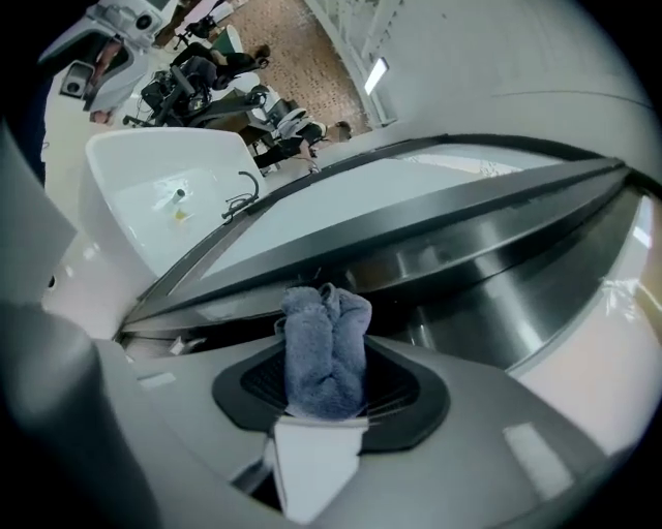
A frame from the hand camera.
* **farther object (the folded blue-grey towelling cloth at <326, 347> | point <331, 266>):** point <331, 266>
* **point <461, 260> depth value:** 97 mm
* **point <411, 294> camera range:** 112 mm
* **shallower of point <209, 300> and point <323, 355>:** point <323, 355>
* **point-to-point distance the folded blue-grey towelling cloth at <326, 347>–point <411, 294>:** 81 mm
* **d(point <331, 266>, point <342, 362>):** 94 mm
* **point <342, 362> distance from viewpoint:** 66 mm
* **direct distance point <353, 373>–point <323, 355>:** 17 mm
